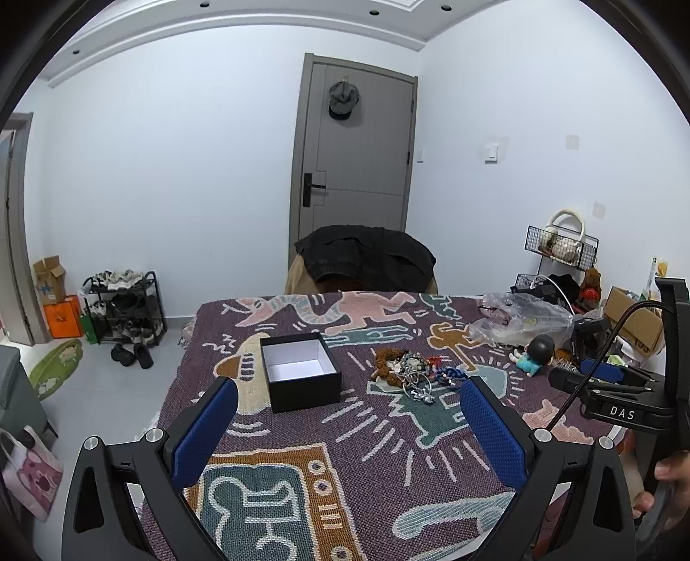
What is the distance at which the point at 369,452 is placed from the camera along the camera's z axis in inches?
11.66

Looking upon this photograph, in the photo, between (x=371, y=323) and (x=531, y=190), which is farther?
(x=531, y=190)

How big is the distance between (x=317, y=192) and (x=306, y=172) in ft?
0.529

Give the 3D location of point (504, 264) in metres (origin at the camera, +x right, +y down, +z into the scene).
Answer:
(0.747, -0.170, 1.099)

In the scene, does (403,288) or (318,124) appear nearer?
(403,288)

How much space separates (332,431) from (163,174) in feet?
6.138

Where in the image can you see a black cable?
(603,353)

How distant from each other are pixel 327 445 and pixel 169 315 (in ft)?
6.387

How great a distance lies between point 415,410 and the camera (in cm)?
36.8

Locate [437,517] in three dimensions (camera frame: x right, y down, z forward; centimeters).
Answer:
(9.8, 23.8, 20.5)

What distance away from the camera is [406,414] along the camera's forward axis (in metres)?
0.362

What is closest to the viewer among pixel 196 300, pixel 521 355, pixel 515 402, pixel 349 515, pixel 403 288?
pixel 349 515

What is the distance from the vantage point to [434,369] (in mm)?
443

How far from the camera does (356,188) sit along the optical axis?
69.67 inches

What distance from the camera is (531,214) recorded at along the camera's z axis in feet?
2.957

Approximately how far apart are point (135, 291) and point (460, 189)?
217.1cm

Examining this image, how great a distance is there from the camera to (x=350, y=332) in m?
0.569

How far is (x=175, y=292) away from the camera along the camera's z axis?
65.50 inches
